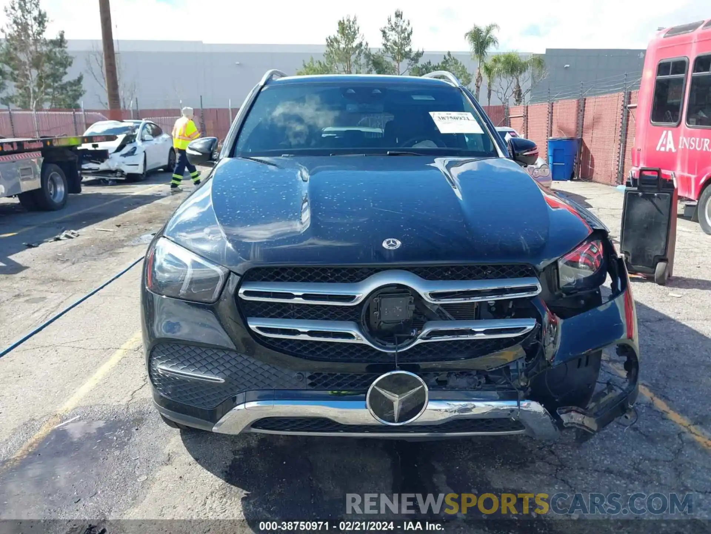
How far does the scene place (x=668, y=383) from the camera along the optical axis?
3582 mm

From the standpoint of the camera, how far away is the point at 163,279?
2.27m

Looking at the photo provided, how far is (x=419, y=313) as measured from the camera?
221 centimetres

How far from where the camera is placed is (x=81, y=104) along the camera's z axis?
42875 millimetres

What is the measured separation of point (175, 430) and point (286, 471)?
2.53ft

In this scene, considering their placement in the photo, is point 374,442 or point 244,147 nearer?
point 374,442

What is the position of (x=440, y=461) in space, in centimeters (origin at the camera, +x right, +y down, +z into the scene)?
(41, 94, 279)

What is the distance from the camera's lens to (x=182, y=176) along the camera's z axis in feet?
42.4

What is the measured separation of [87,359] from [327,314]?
268cm

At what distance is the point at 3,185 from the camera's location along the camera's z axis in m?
8.96

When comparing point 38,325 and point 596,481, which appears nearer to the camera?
point 596,481

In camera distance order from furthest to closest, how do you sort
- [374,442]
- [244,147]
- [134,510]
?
1. [244,147]
2. [374,442]
3. [134,510]

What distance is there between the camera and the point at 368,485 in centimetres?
263

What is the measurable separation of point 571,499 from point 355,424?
1126 millimetres

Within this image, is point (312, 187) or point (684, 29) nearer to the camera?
point (312, 187)

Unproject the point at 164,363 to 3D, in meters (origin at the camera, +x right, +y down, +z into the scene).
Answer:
(-0.75, 0.38, 2.26)

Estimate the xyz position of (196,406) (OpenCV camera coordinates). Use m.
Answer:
(-0.62, 0.54, 2.24)

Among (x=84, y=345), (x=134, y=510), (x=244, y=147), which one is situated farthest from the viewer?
(x=84, y=345)

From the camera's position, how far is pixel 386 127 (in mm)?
3633

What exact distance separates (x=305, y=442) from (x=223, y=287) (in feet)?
3.84

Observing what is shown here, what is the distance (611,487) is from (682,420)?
0.85 metres

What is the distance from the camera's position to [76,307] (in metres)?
5.28

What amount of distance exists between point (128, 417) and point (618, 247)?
572 centimetres
